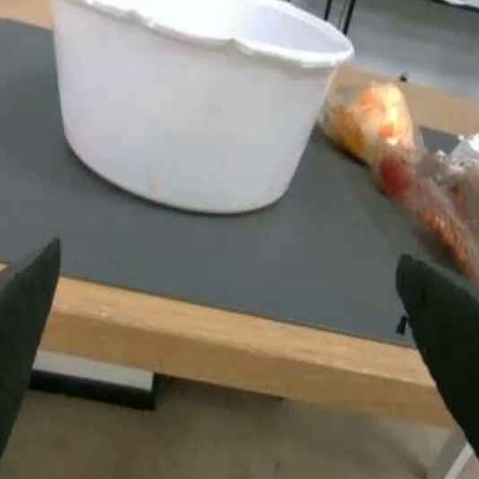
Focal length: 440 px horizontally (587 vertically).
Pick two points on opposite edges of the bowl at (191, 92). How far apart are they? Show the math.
Real size ≈ 18.1 cm
Edges: (54, 46), (311, 132)
Apparent size = √((311 − 54)² + (132 − 46)²) = 271 px
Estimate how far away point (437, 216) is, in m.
0.33
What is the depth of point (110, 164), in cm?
29.7
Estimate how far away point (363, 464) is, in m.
1.26
